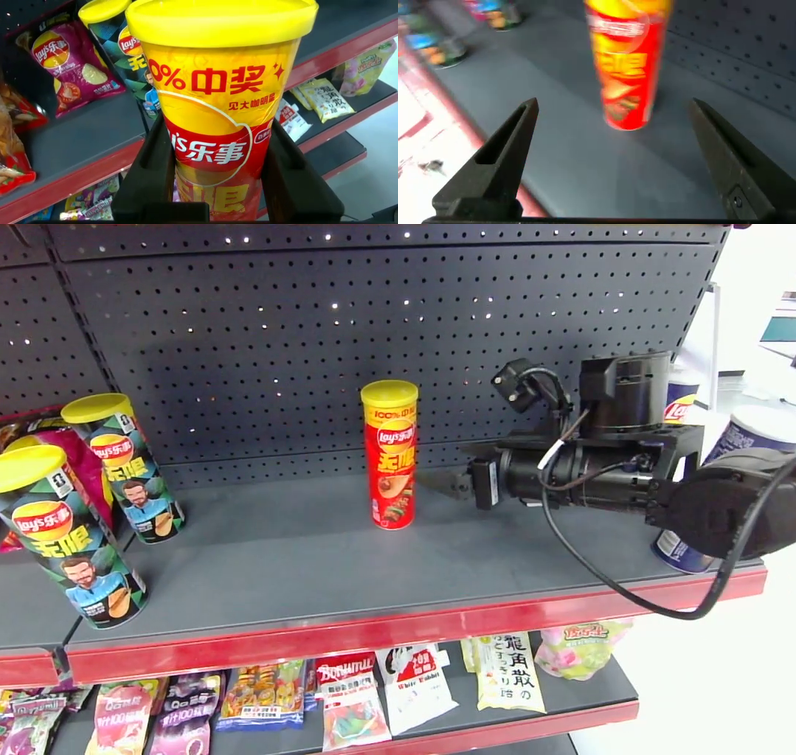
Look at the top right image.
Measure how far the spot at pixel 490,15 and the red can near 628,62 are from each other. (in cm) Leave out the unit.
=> 36.4
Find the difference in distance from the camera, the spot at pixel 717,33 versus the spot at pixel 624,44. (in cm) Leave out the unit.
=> 10.9
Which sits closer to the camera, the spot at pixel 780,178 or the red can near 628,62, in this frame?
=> spot at pixel 780,178
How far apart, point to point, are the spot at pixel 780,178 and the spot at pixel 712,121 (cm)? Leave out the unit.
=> 3.6
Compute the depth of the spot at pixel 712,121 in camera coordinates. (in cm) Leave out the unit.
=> 10.2
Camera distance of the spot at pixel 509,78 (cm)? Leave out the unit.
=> 36.1
